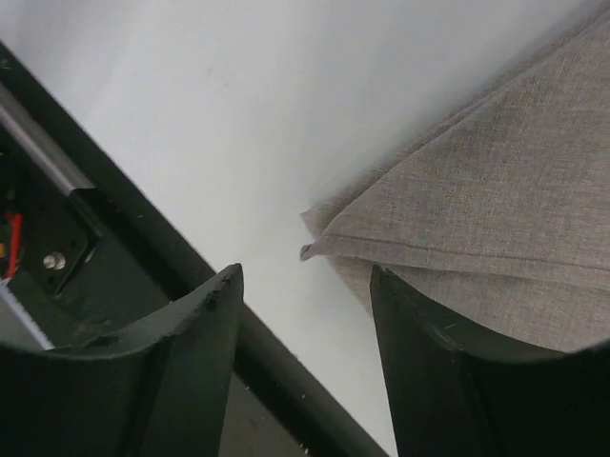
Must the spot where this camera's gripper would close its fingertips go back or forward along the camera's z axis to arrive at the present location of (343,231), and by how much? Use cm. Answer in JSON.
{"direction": "forward", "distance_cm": 4.7}

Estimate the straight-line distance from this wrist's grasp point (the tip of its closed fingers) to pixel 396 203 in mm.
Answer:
73

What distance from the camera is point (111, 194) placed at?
0.29 metres

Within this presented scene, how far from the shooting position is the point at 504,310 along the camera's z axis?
0.19 metres

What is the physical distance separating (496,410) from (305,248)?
0.544ft

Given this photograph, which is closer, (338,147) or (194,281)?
(338,147)

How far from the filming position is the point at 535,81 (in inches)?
6.90

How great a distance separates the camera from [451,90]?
7.53 inches

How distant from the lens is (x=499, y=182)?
0.19m

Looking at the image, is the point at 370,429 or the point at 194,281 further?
the point at 194,281

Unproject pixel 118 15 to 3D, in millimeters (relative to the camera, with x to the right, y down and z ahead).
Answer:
(-129, -144, 254)

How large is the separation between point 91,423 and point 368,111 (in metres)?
0.19

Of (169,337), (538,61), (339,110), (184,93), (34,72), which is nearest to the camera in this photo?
(169,337)

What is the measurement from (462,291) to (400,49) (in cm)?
13.5

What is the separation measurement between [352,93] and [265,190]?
7.7cm

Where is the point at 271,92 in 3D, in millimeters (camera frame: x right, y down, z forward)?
(-22, -80, 224)

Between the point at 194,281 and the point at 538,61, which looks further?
the point at 194,281

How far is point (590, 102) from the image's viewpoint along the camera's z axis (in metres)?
0.17

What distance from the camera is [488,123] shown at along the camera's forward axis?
18.3 centimetres

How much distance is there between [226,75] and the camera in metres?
0.23

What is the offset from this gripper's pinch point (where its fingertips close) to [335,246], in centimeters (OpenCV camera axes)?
(1.6, -0.6, 4.6)

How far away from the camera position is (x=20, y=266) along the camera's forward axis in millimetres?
303

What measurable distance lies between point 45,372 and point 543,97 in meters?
0.21

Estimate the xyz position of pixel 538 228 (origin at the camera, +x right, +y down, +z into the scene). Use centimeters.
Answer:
(11.5, 0.1, 18.3)

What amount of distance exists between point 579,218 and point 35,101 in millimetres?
378

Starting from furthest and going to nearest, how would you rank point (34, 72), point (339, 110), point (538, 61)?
1. point (34, 72)
2. point (339, 110)
3. point (538, 61)

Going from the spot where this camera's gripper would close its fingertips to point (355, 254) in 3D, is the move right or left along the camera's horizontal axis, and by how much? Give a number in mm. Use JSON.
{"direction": "right", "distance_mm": 27}
